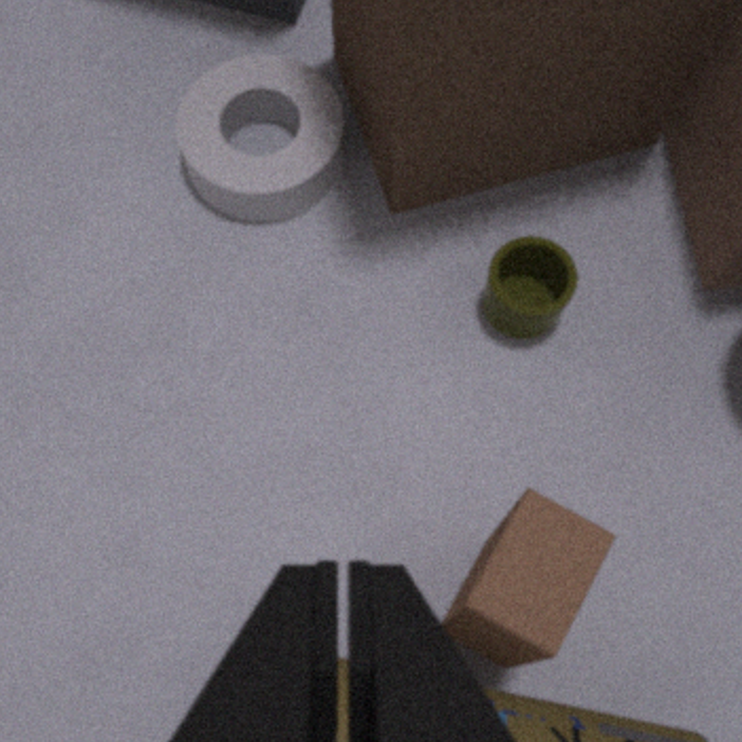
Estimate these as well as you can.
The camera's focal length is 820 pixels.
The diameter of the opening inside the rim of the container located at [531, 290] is 2.6 centimeters.
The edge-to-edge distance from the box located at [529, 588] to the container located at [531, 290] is 7.8 centimeters.
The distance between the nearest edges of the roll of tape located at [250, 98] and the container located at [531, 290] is 7.5 centimeters.
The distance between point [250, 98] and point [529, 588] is 23.1 centimeters.
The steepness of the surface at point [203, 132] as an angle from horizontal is 0°.
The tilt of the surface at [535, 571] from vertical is 90°.
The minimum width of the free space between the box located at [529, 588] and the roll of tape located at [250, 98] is 15.0 centimeters.
